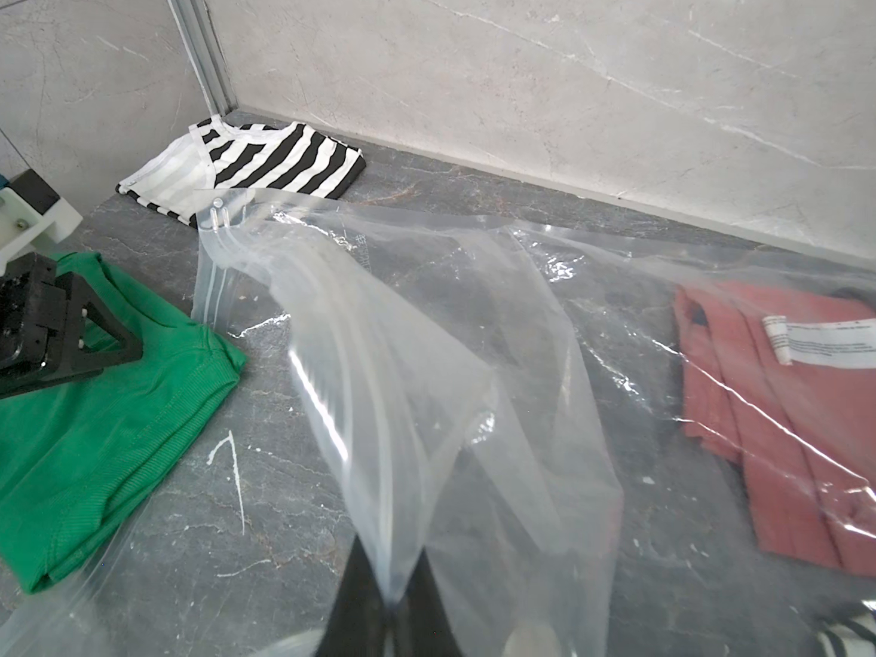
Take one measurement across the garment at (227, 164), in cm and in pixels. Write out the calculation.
Actual size: about 27.6 cm
Endpoints: (117, 186), (344, 143)
Size in pixels = sqrt((344 - 117)^2 + (186 - 143)^2) = 231 px
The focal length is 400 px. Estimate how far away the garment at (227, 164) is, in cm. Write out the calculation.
Depth = focal length * actual size / size in pixels = 400 * 27.6 / 231 = 47.8 cm
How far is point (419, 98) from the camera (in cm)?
49.3
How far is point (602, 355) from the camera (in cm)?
31.6
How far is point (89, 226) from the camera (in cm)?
45.8
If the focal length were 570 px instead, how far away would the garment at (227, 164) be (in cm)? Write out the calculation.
Depth = focal length * actual size / size in pixels = 570 * 27.6 / 231 = 68.1 cm
